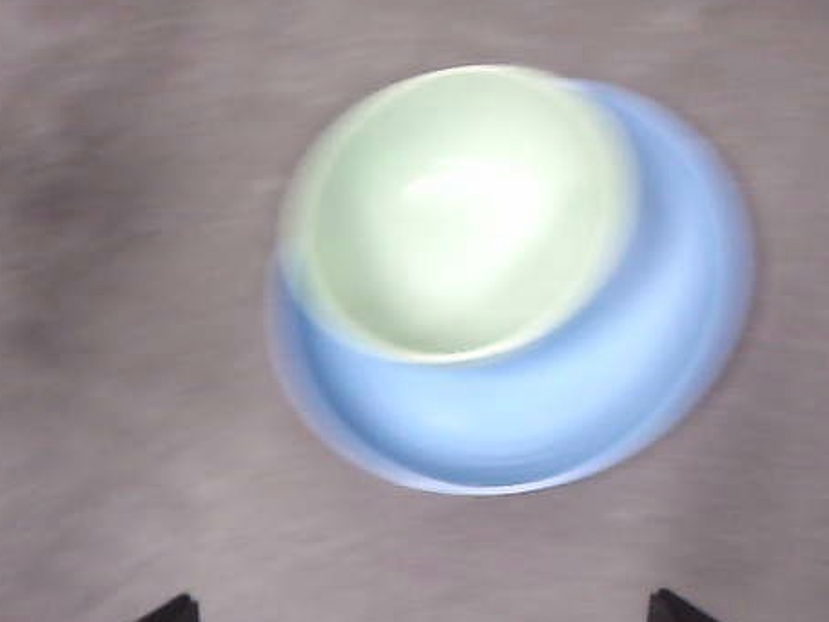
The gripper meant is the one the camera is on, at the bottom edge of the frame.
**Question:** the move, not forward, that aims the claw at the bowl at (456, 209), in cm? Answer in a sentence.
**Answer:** Aligning the claw with the bowl at (456, 209) in the tool frame takes 1.6 centimeters to the right and 2.5 centimeters up.

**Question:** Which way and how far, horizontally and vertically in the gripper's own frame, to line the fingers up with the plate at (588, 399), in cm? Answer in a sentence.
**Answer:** The in-plane displacement from the gripper axis to the plate at (588, 399) amounts to 7.3 centimeters to the right and 4.8 centimeters down.

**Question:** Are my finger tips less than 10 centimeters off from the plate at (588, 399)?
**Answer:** No.

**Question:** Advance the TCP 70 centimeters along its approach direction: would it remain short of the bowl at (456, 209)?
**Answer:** No.

